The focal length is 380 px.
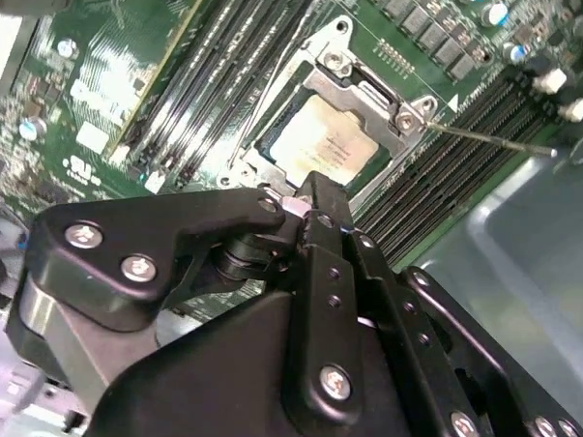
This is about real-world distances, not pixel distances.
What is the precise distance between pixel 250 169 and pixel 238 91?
3.9 centimetres

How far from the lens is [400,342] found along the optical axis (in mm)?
82

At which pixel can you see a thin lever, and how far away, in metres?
[491,139], 0.194 metres

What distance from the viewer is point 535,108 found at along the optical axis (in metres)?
0.185

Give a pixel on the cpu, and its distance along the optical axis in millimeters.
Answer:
(326, 141), 189 millimeters

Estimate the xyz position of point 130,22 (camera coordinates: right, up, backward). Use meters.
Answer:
(-0.072, 0.088, -0.170)

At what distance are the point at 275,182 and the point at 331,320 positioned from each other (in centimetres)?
13.2

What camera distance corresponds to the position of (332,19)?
170mm

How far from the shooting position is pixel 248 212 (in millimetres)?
106

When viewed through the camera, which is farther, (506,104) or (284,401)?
(506,104)

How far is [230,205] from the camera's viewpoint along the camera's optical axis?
10.4 cm

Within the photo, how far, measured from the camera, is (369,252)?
4.79 inches

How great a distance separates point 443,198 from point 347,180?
57 mm

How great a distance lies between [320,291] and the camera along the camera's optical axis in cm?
8.4

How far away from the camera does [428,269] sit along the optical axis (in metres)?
0.222

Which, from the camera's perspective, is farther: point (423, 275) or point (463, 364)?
point (423, 275)

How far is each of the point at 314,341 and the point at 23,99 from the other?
0.196m

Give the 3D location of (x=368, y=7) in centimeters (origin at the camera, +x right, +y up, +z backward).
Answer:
(3.4, 9.4, -16.7)

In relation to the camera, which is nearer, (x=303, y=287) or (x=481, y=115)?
(x=303, y=287)
